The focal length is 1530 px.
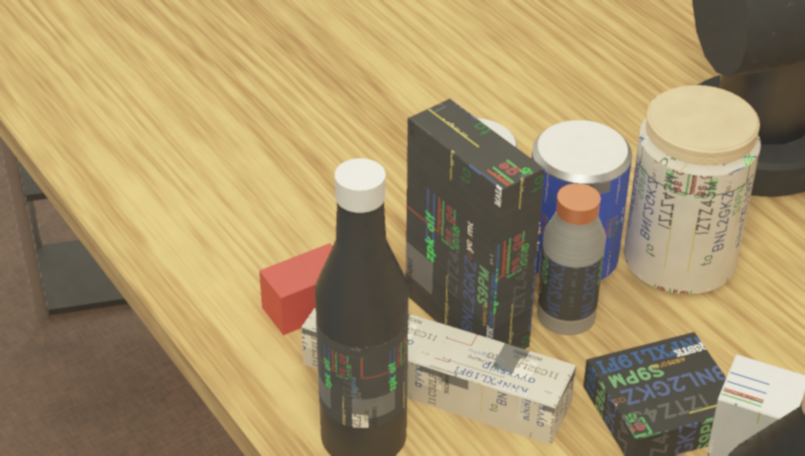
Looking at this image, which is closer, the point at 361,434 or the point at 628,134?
the point at 361,434

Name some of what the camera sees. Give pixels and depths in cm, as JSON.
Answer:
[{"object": "box", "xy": [471, 224], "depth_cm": 105.0}]

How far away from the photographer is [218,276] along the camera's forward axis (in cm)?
118.5

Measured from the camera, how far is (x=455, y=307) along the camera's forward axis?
1115 mm

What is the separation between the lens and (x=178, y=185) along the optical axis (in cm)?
126.9

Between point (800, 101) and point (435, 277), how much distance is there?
1.139 feet

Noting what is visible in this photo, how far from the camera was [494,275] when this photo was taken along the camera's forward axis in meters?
1.05

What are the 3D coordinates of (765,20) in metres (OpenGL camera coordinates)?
(0.275, 0.157, -1.159)

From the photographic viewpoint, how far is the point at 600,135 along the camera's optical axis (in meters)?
1.14

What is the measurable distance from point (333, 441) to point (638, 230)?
0.957ft

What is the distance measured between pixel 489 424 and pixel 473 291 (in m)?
0.09

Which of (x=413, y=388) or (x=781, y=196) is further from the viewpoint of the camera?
(x=781, y=196)

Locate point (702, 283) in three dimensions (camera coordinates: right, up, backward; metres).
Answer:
(0.227, -0.042, -1.160)

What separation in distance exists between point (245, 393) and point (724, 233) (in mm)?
370

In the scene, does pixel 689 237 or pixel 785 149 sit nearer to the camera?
pixel 689 237

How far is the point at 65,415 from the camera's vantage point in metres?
2.22

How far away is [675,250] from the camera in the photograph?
114.0 centimetres

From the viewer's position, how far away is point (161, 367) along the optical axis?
2.29 meters
